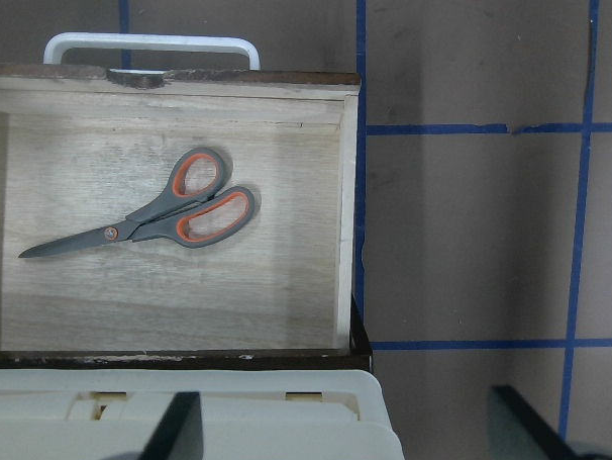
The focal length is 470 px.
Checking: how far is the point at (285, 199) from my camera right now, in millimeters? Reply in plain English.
The z-distance from the camera to the point at (285, 199) is 386 millimeters.
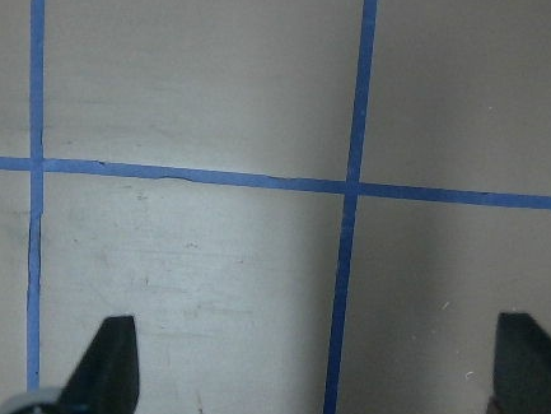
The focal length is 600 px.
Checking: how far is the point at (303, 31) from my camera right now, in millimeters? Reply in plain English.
The z-distance from the camera to the point at (303, 31) is 416 millimeters.
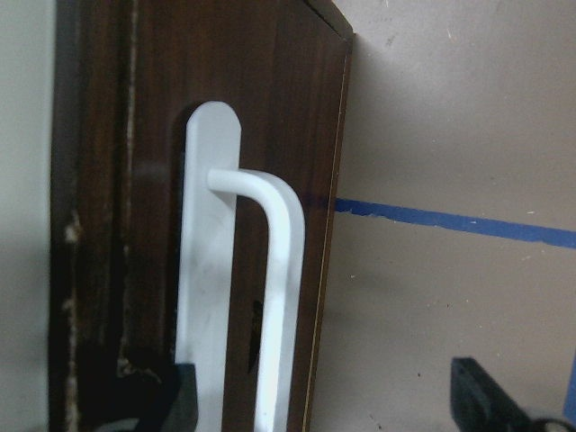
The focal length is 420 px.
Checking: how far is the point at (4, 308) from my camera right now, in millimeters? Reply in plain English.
The z-distance from the camera to the point at (4, 308) is 91 millimeters.
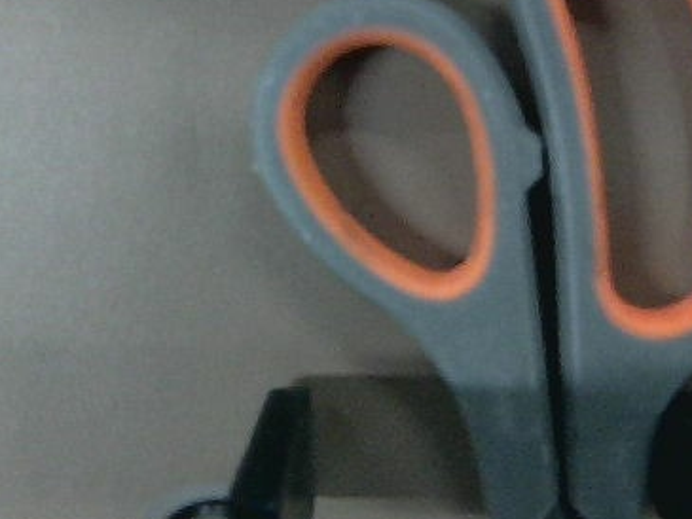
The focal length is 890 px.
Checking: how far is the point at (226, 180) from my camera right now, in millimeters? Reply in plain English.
The z-distance from the camera to the point at (226, 180) is 146 millimeters.
